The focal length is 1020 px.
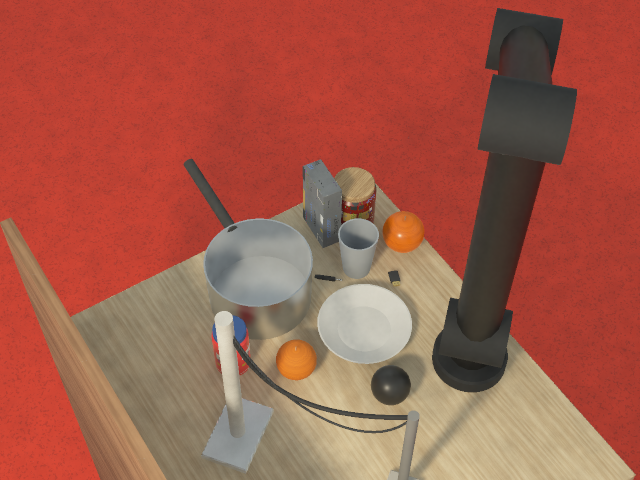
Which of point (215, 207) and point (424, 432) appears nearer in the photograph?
point (424, 432)

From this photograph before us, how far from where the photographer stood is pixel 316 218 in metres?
1.986

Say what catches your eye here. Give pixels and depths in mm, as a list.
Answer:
- ball (390, 385): 1760 mm
- pot (256, 269): 1985 mm

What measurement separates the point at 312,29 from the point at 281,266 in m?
1.953

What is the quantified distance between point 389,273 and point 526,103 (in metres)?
0.722

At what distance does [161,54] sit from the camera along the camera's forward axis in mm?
3669

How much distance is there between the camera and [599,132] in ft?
11.313

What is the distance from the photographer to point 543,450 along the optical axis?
175.9 centimetres

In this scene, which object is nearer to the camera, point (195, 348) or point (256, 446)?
point (256, 446)

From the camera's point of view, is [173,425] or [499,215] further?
[173,425]

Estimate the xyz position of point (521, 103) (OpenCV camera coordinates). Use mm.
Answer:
(259, -176, 1309)

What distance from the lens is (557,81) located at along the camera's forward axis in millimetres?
3597

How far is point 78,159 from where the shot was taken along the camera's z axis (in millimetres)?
3358

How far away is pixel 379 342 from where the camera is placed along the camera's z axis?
6.185 ft

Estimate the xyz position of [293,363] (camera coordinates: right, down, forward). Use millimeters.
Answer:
(-47, 218, 1791)

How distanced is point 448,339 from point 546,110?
56.2cm

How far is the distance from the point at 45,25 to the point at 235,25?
702mm

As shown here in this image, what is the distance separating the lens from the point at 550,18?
169.5 centimetres
